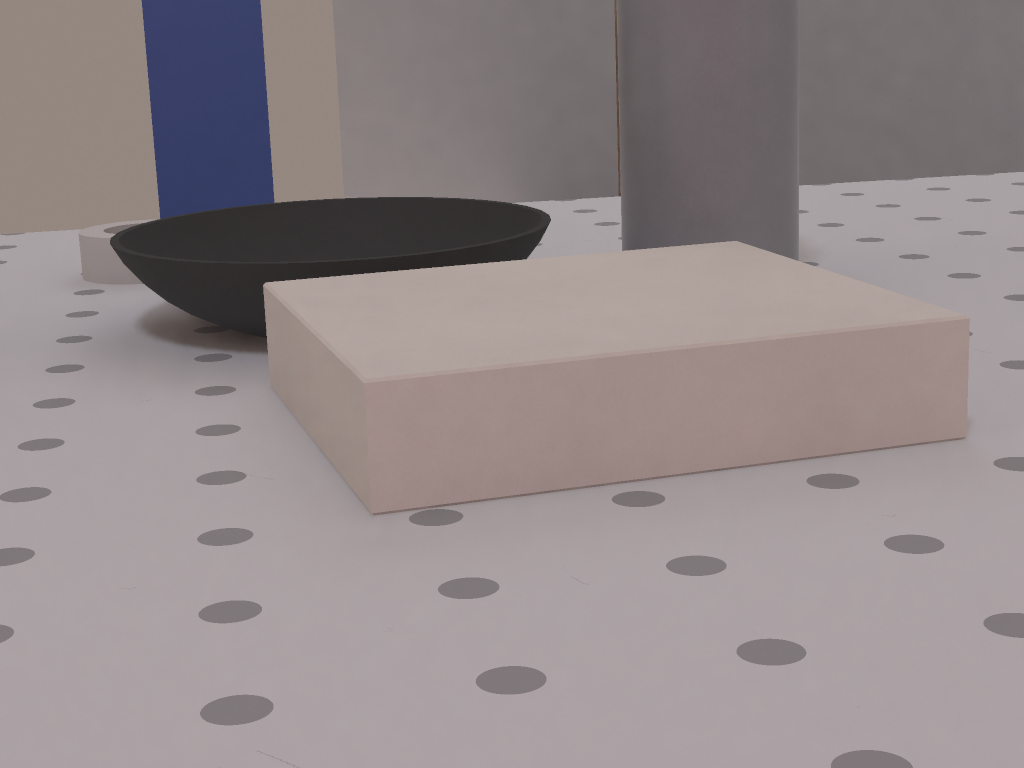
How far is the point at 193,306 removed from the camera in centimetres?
56.2

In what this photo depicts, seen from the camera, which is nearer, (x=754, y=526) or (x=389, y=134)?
(x=754, y=526)

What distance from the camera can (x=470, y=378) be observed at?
1.271 ft

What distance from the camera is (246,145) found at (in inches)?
146.66

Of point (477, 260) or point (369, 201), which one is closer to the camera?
point (477, 260)

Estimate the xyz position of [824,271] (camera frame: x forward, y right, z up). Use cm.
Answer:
(48.9, 8.9, 3.2)

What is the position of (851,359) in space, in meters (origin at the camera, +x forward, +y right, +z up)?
(0.416, 0.082, 0.006)

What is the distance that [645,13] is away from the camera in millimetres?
596

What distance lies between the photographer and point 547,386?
0.39m

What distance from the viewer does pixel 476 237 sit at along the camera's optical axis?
646mm

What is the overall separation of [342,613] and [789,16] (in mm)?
345

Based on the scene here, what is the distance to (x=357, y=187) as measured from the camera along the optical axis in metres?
6.01

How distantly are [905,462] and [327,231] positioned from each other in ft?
1.03

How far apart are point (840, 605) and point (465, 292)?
0.18 m

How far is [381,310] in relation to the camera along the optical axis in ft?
1.50

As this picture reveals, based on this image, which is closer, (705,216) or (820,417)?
(820,417)

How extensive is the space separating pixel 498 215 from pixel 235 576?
1.026 feet
